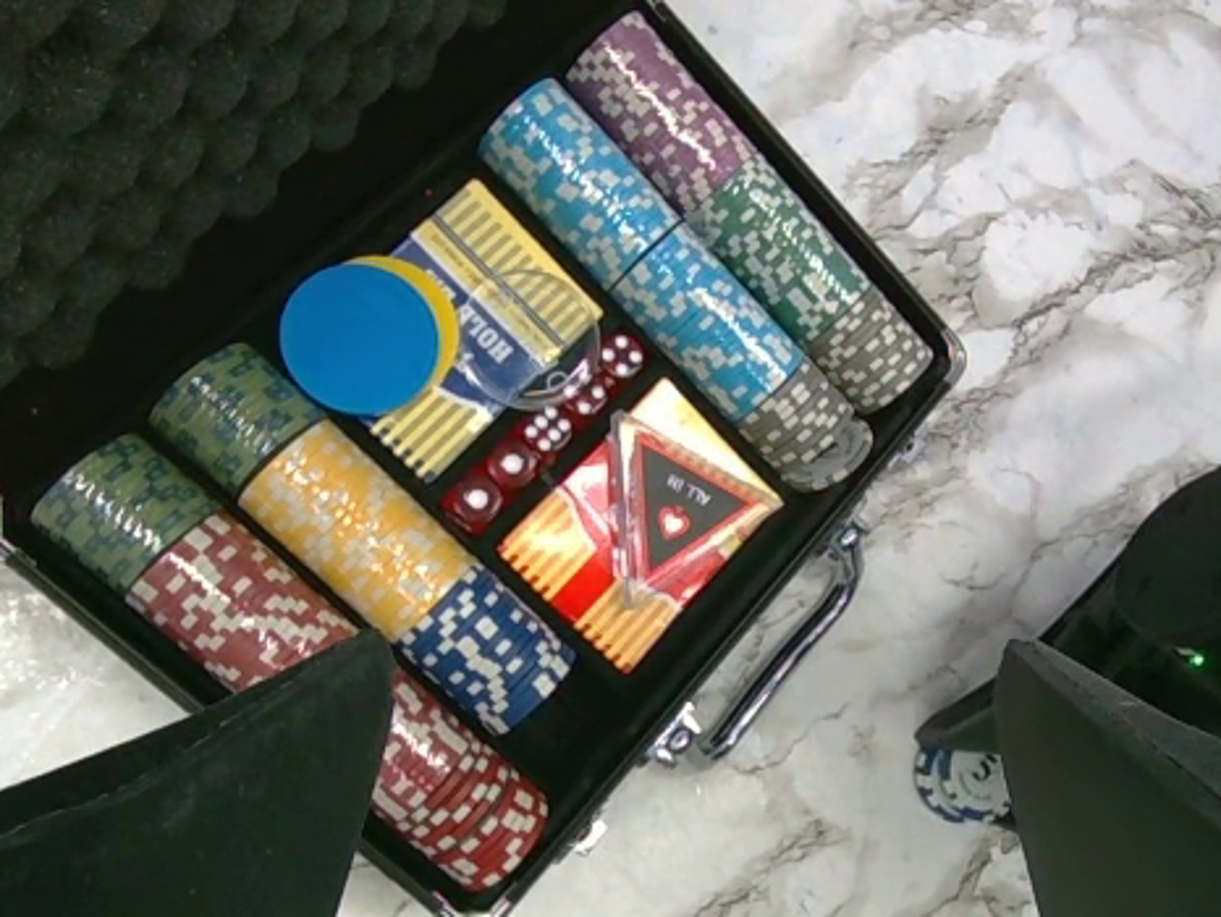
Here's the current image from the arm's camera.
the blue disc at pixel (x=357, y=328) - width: 1.9 inches
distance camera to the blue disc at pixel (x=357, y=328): 13.2 inches
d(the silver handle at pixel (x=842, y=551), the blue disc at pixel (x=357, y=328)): 7.7 inches
